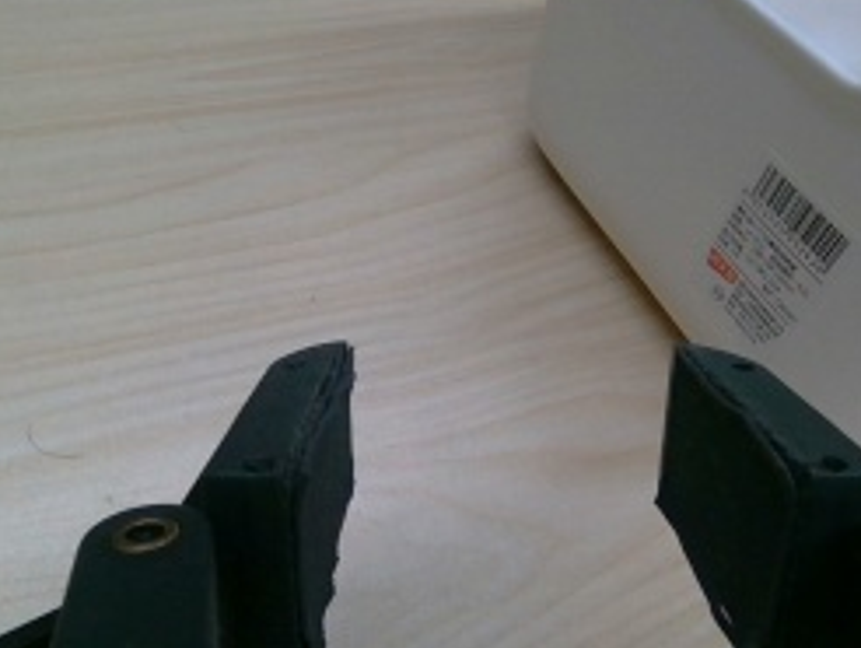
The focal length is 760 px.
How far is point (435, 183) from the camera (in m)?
0.23
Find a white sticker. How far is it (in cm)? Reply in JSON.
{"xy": [778, 246], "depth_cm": 15.8}
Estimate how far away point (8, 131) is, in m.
0.22
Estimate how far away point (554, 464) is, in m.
0.18
